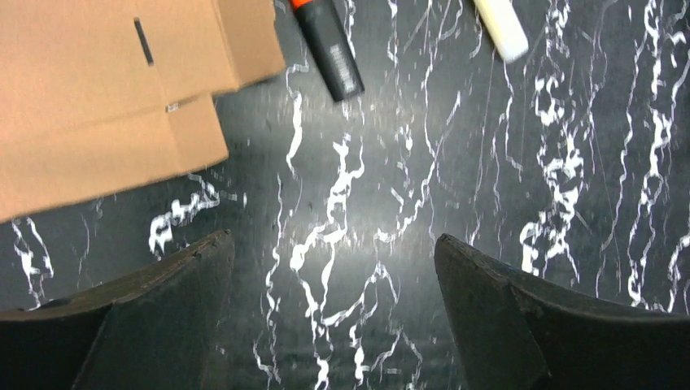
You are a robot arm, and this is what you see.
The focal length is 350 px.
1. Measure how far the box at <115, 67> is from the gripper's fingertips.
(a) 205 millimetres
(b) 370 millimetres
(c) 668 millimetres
(a) 205 millimetres
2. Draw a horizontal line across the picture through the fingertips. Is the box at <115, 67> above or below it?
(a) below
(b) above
(b) above
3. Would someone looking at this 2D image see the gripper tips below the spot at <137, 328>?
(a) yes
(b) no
(b) no
